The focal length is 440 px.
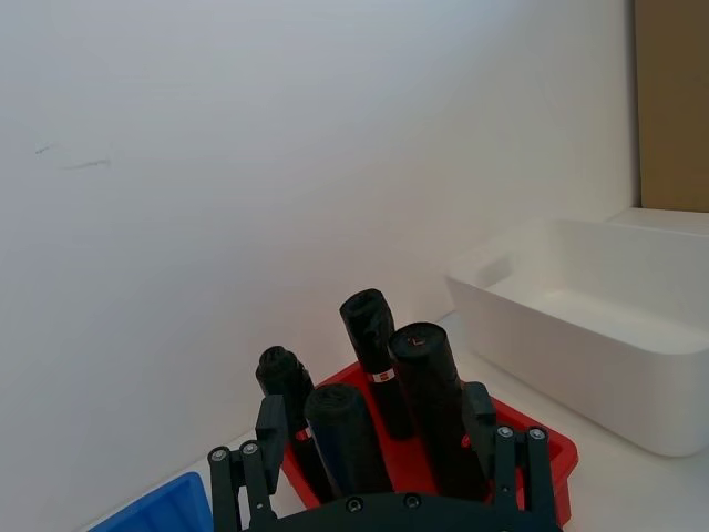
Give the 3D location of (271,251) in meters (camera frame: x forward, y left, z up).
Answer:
(0.517, 0.100, 0.011)

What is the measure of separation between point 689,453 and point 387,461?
0.26 metres

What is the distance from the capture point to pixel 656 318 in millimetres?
506

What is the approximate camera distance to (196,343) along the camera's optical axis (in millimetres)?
493

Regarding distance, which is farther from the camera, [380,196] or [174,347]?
[380,196]

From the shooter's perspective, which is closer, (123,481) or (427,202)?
(123,481)

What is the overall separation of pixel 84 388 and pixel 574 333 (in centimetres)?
47.6

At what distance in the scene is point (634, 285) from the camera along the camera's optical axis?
0.52m

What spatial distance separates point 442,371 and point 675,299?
1.109 feet

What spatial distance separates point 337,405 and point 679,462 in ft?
0.95

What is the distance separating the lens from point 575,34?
70.2 cm

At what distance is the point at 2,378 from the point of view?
408mm

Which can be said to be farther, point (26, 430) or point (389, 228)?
point (389, 228)

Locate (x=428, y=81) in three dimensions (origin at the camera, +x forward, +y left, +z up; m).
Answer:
(0.581, -0.096, 0.238)

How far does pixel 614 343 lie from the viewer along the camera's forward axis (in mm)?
333

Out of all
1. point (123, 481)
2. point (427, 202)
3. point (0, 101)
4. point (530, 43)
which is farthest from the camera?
point (530, 43)

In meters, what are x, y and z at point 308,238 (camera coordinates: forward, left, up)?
(0.537, 0.059, 0.026)

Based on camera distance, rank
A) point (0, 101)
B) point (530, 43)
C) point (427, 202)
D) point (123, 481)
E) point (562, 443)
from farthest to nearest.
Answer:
point (530, 43) → point (427, 202) → point (123, 481) → point (0, 101) → point (562, 443)

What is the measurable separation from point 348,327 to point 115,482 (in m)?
0.33

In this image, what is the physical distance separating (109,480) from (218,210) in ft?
1.05

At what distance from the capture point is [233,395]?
525mm

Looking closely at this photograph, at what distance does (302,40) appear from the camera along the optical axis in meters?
0.49

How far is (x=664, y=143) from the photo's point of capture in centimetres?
76.3
